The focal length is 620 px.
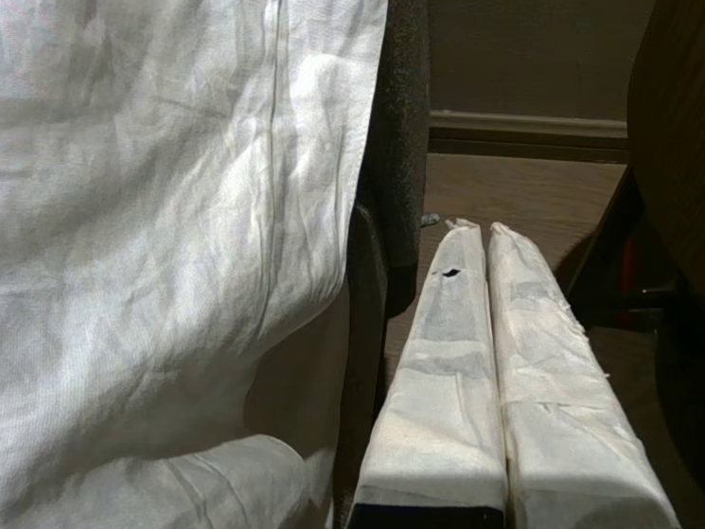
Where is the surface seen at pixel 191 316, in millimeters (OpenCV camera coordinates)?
(-44, 15, 181)

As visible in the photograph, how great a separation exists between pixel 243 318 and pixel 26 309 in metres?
0.061

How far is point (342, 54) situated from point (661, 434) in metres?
0.684

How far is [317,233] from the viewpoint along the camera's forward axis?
220 millimetres

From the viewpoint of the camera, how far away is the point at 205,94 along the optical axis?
0.200m

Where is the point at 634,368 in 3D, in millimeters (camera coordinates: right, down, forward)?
(357, 132, 742)

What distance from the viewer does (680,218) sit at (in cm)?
32.0

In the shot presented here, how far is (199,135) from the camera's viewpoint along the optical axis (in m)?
0.197

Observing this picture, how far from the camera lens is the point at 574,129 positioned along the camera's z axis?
2.722 feet

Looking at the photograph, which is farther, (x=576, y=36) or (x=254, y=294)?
(x=576, y=36)

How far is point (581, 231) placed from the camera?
84.1 centimetres

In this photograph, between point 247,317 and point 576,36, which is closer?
point 247,317

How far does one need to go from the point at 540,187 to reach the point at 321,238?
2.355 feet

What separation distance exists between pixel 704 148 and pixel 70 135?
0.267 m

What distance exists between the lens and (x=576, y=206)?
33.66 inches

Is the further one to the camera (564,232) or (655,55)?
(564,232)

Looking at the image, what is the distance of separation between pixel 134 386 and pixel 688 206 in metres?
0.281

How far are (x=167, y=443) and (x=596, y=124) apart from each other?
2.578 feet

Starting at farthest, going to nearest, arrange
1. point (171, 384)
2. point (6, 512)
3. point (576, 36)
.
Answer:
point (576, 36) > point (171, 384) > point (6, 512)

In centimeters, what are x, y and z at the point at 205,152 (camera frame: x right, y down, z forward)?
(-4.4, -3.4, 19.8)

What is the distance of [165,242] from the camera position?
7.17 inches

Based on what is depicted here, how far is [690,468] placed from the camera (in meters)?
0.684

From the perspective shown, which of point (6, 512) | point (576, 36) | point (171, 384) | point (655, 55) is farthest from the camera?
point (576, 36)
